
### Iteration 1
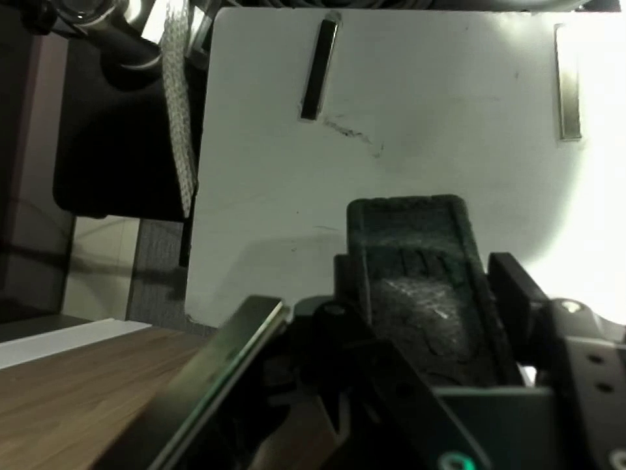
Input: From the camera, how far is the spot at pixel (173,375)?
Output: 1.01 m
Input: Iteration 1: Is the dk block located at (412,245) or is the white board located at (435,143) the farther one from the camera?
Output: the white board
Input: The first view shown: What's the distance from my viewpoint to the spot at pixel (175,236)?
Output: 1.39 m

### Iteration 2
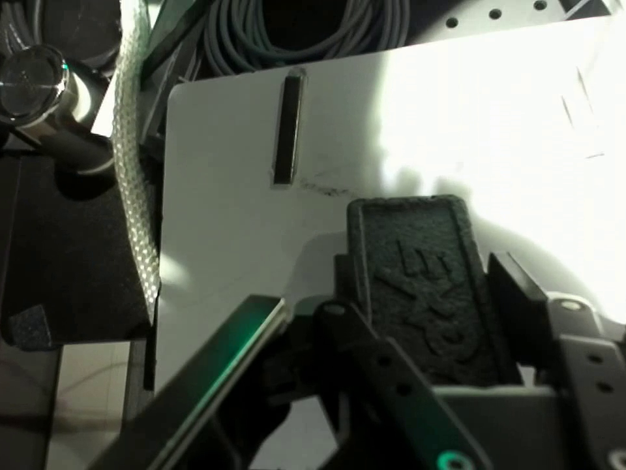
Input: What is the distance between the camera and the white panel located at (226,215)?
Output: 0.26 m
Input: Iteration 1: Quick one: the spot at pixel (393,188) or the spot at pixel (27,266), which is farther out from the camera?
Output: the spot at pixel (27,266)
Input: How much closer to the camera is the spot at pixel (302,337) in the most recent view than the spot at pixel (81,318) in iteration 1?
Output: 1.32 m
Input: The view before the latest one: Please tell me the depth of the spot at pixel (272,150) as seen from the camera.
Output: 0.30 m
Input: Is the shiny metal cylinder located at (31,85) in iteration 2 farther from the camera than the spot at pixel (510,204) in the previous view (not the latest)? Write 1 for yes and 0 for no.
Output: 1
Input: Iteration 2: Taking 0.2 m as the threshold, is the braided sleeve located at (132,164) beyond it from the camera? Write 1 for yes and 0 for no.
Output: 1
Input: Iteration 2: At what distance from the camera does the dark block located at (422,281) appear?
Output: 0.14 m
